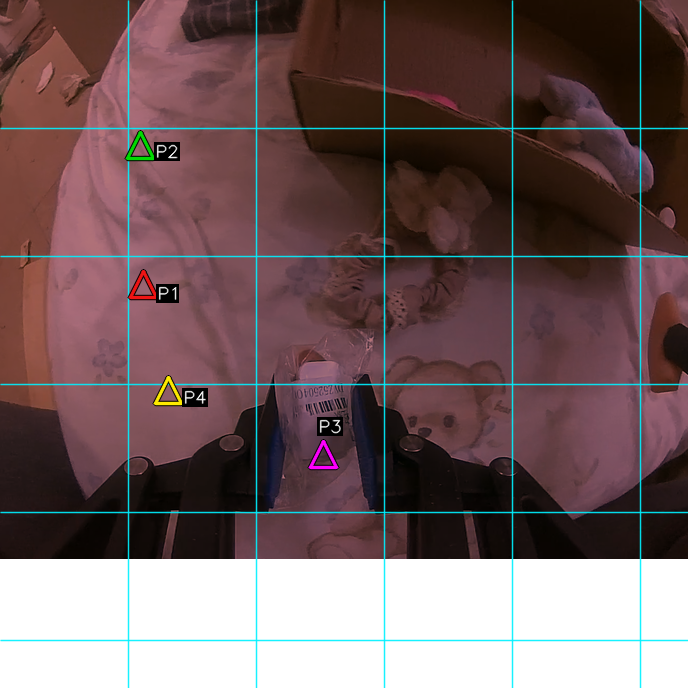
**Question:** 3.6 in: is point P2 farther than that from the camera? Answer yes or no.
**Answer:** Yes

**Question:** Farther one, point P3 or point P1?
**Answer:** point P1

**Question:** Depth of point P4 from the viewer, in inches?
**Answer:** 5.2

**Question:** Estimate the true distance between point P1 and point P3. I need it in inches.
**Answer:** 4.9

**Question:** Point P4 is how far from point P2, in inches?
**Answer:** 6.0

